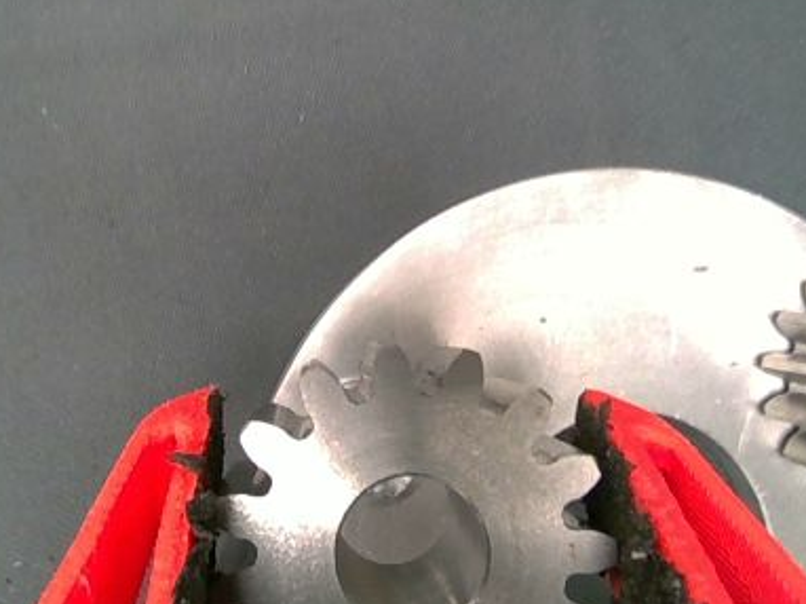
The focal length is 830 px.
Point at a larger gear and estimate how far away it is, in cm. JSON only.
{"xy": [420, 545], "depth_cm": 9.0}
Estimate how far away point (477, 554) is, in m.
0.081
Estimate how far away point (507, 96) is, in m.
0.159
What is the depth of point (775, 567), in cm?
6.9
